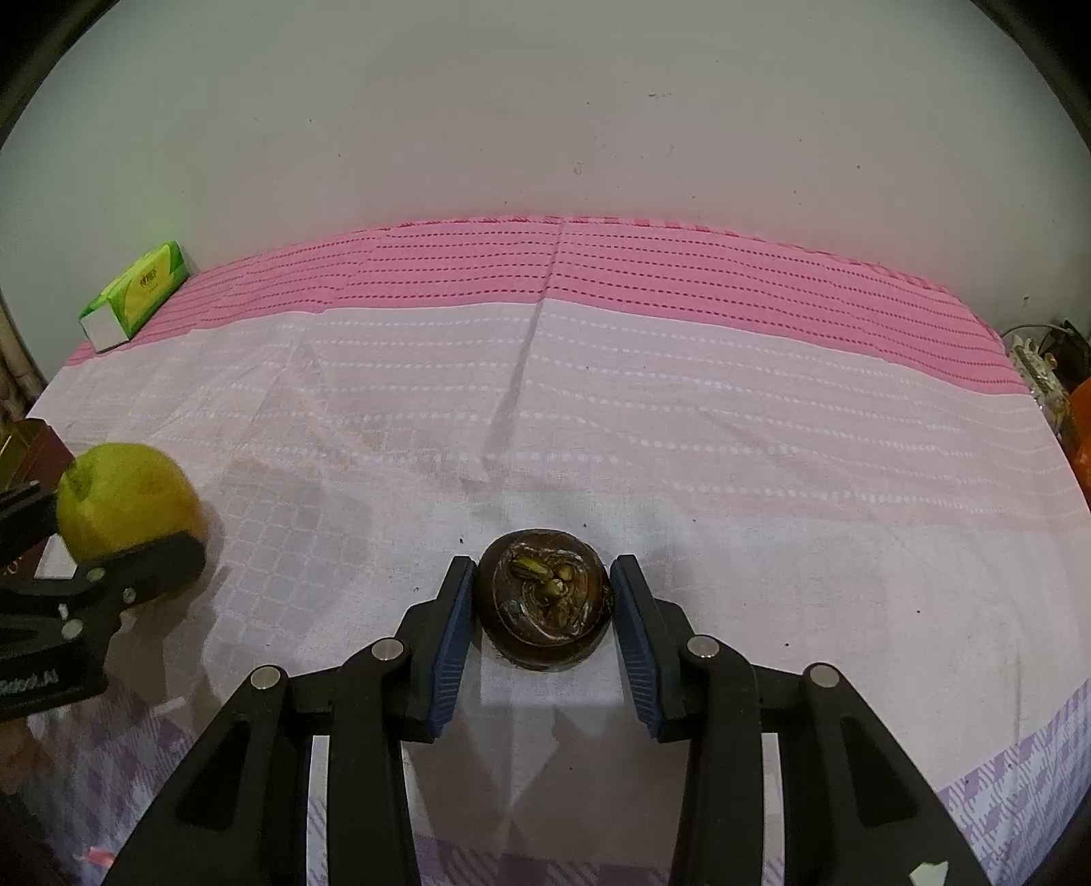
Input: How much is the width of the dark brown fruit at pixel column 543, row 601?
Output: Probably around 3.3 cm.
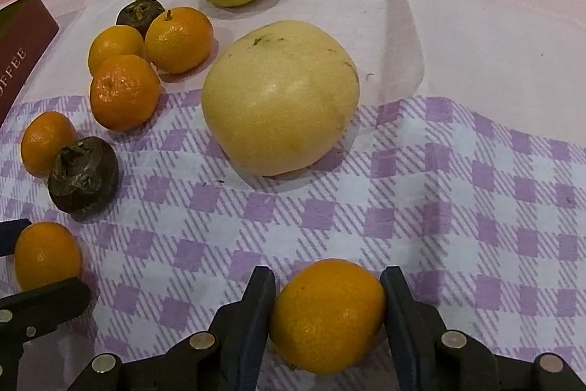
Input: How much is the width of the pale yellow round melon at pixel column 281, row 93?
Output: Probably around 6.1 cm.
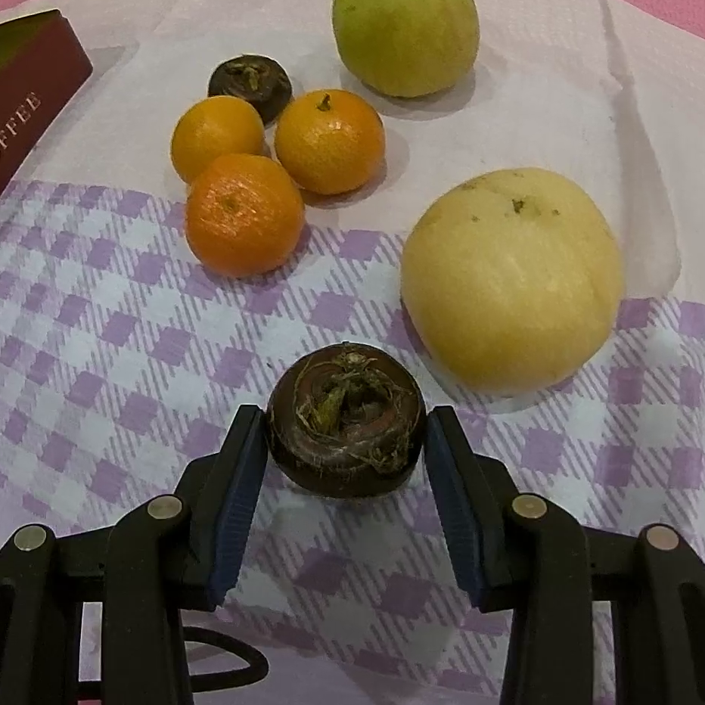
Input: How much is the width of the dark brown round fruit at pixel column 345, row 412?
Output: Probably around 3.9 cm.
